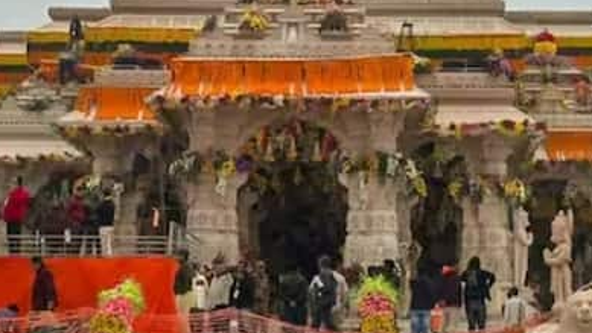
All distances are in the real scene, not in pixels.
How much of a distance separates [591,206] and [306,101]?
1292cm

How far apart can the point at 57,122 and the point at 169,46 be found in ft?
28.0

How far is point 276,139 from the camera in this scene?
1879 inches

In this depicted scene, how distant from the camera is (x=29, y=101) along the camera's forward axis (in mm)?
59727

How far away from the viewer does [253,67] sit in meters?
46.8

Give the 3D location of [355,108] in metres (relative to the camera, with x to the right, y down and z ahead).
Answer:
(1.05, -1.02, 46.18)

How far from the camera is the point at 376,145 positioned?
46.8 m

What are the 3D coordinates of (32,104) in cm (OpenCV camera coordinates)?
(-600, -142, 5966)

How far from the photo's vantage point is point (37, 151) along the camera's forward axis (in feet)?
190

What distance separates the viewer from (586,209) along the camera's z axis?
5742 centimetres

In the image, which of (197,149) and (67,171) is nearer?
(197,149)

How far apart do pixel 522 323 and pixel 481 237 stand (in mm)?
10828

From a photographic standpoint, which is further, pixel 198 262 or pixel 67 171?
pixel 67 171

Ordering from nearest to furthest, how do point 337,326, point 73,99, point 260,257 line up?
point 337,326 → point 260,257 → point 73,99

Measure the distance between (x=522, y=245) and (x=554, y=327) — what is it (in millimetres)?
14931

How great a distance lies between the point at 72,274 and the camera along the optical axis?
42.1 metres

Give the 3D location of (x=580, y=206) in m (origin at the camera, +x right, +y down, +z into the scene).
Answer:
(6.26, 0.87, 57.42)

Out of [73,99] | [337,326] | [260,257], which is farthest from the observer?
[73,99]

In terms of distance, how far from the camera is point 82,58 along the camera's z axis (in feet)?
198

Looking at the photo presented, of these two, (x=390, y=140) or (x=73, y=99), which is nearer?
(x=390, y=140)

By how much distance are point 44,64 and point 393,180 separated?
17.5 m

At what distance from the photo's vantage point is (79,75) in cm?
5911

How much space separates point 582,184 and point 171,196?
1064cm
